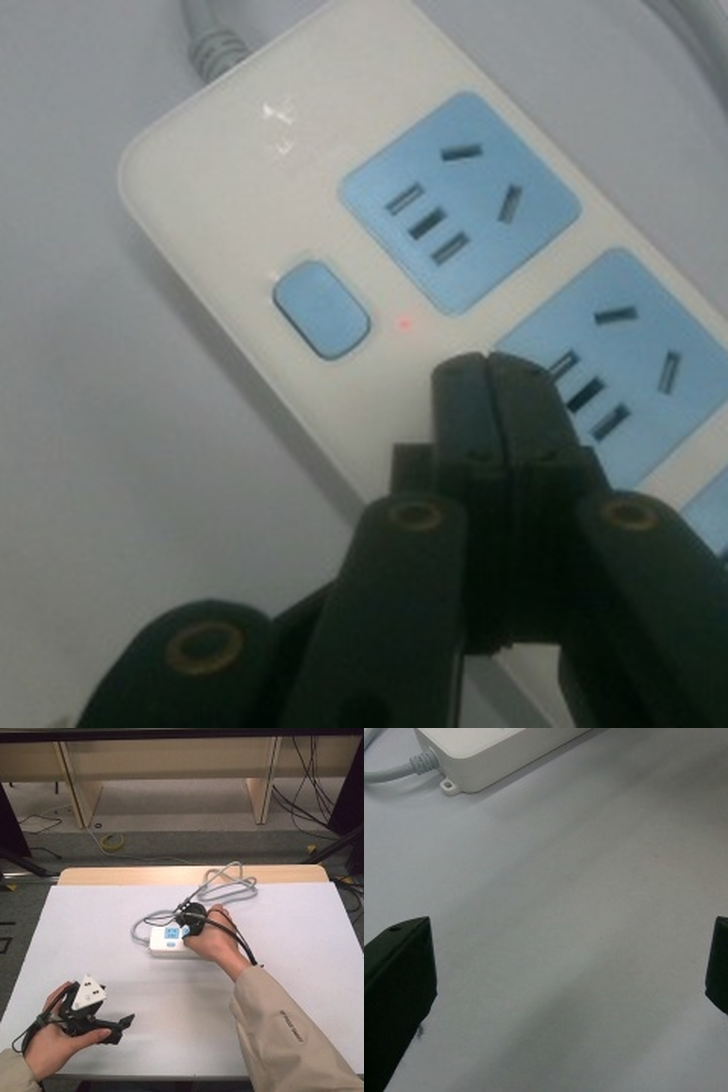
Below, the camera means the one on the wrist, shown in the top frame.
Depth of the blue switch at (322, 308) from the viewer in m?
~0.118 metres

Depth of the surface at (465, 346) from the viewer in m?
~0.115 metres

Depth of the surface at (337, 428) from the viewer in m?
~0.114 metres

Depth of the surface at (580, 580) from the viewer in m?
~0.069 metres

